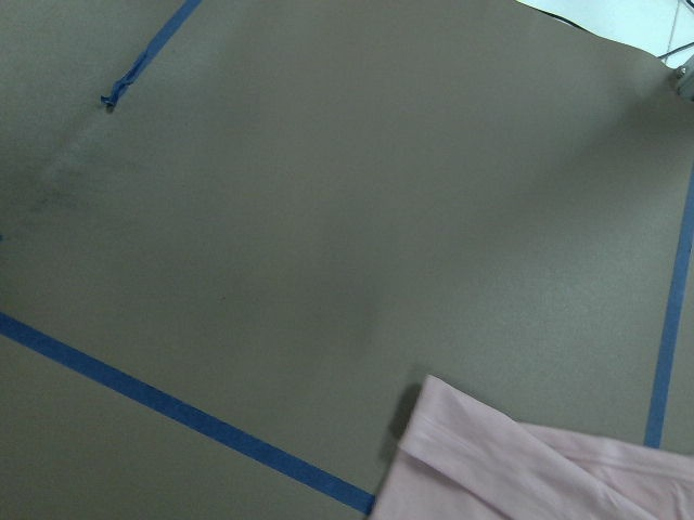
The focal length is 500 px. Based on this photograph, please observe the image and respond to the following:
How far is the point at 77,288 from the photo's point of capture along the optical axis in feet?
0.937

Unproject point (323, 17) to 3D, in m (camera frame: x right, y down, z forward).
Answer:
(-0.018, -0.189, 0.389)

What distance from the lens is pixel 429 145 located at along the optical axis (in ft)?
1.166

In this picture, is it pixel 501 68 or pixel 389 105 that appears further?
pixel 501 68

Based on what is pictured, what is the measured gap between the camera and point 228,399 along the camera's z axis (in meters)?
0.272

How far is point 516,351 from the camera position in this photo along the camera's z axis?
30.4cm

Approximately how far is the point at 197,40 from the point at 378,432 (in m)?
0.297

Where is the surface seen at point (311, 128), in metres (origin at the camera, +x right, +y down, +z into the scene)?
(-0.025, -0.093, 0.348)

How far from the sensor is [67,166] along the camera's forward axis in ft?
1.030

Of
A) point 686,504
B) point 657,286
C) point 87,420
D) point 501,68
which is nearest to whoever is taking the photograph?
point 87,420

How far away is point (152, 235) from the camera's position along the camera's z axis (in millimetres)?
304

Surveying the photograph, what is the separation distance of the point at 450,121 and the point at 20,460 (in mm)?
332

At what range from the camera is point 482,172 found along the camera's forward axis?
0.351 metres

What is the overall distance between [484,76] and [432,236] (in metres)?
0.148

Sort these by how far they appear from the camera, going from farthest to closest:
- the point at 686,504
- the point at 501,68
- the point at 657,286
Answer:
1. the point at 501,68
2. the point at 657,286
3. the point at 686,504

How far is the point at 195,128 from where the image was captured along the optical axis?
0.336m

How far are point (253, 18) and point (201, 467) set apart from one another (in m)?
0.313

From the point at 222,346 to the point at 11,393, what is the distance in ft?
0.357

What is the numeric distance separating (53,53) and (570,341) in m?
0.392

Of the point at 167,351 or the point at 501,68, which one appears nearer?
the point at 167,351

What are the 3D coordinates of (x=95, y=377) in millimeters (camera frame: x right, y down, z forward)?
(-134, 61, 269)

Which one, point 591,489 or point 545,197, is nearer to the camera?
point 591,489

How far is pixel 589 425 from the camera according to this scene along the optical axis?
29.3 cm
